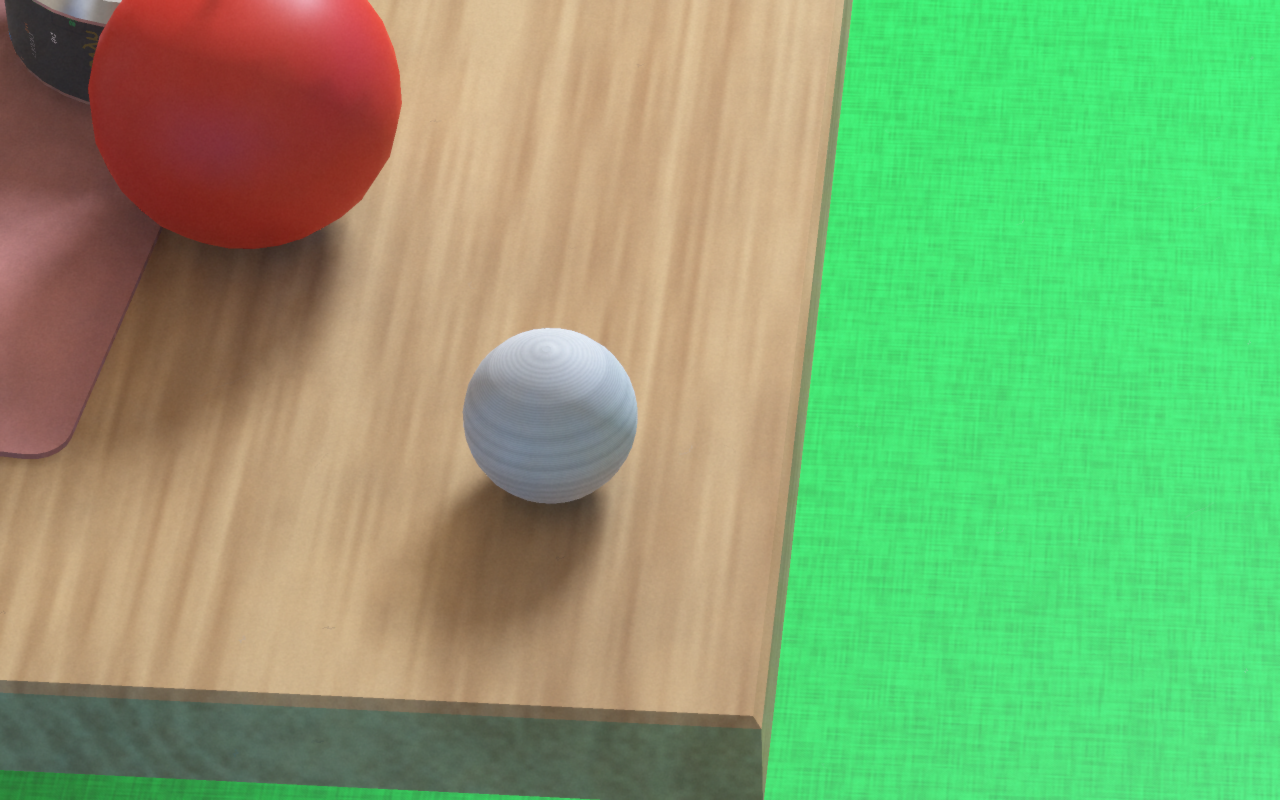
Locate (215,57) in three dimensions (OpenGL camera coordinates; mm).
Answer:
(-99, 80, -1165)

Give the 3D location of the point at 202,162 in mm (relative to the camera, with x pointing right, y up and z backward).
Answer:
(-103, 56, -1168)

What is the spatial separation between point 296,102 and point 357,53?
22 mm

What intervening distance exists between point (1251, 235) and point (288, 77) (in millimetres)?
1109

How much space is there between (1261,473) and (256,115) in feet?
3.285

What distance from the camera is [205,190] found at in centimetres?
117.3

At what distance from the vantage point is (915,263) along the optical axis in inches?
86.98

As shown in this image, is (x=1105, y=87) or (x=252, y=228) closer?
(x=252, y=228)

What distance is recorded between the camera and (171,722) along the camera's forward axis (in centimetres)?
110.2

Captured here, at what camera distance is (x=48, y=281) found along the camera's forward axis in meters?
1.204

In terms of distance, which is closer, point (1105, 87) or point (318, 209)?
point (318, 209)

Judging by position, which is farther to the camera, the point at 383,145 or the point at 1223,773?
the point at 1223,773

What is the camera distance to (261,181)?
3.842 feet

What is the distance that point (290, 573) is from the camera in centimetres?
112.5

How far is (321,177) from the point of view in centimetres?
117.7

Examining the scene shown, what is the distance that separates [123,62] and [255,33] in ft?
0.110

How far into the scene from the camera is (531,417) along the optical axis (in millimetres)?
1113
